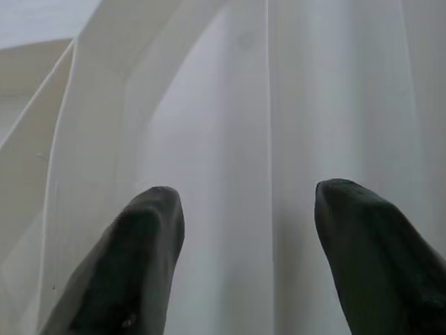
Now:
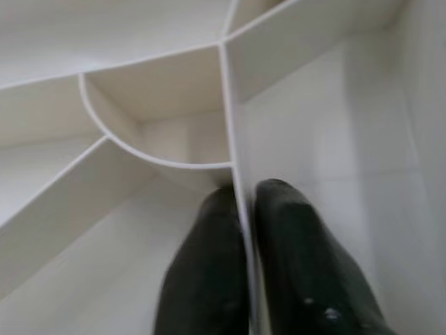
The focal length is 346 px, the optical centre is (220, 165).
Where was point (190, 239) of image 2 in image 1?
on the gripper
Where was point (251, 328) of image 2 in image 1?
on the gripper
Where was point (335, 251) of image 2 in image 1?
on the gripper
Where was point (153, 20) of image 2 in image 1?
out of view
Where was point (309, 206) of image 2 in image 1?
on the gripper
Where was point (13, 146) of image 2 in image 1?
out of view
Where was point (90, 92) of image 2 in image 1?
out of view
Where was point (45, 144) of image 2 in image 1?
out of view
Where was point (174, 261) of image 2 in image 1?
on the gripper
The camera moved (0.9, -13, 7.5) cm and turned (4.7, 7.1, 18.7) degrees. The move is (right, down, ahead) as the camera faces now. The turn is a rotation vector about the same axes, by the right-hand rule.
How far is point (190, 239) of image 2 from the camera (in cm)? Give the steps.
Same point in image 1: it moves with the camera, so can't triangulate
Depth ~ 7.0 cm
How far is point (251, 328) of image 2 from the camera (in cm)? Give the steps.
Same point in image 1: it moves with the camera, so can't triangulate
Depth ~ 6.7 cm
